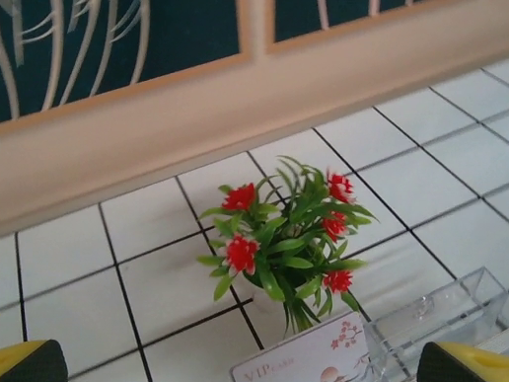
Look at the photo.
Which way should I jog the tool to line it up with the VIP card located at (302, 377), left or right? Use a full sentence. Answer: With the gripper as reference, the VIP card located at (302, 377) sits to the right.
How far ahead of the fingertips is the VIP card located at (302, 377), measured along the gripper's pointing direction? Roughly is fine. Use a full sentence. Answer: The approach depth from the fingertips to the VIP card located at (302, 377) is about 10 cm.
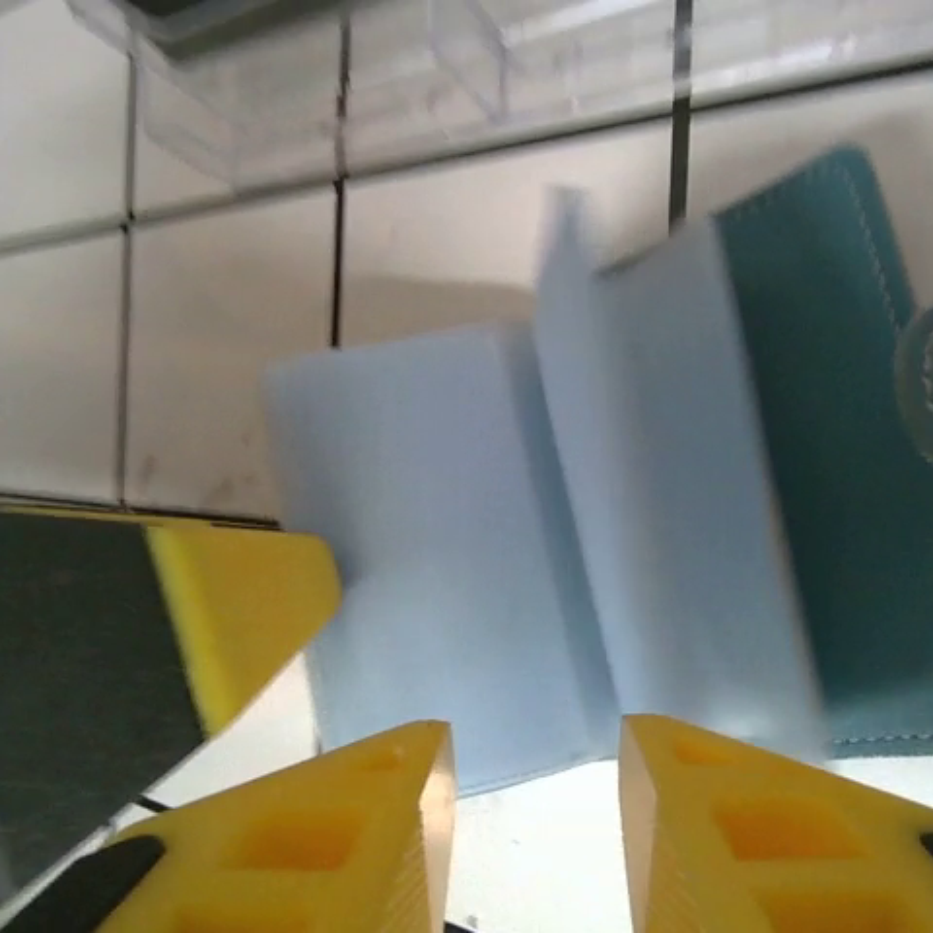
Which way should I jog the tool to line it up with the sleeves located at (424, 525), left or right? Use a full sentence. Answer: With the gripper as reference, the sleeves located at (424, 525) sits to the left.
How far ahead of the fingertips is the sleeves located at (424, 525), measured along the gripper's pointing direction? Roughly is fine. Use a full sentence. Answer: The approach depth from the fingertips to the sleeves located at (424, 525) is about 8 cm.
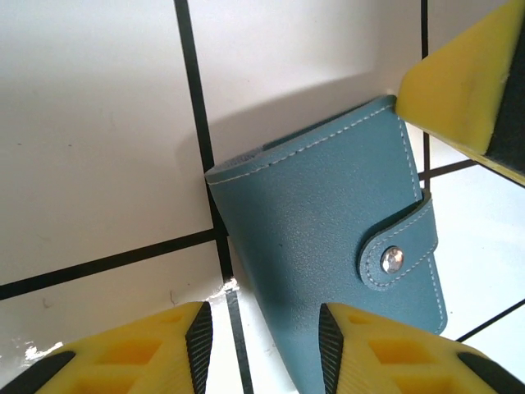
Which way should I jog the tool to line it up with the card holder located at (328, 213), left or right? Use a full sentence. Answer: With the gripper as reference, the card holder located at (328, 213) sits to the right.
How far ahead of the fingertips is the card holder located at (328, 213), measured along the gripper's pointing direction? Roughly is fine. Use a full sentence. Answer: The approach depth from the fingertips to the card holder located at (328, 213) is about 2 cm.
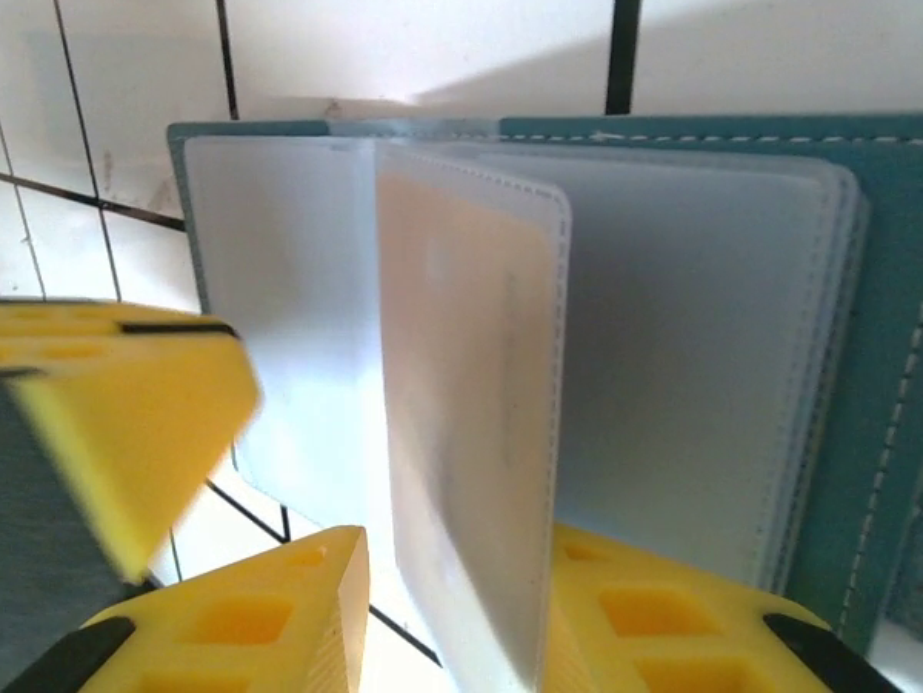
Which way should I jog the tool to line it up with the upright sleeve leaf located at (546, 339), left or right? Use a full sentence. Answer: With the gripper as reference, the upright sleeve leaf located at (546, 339) sits to the right.
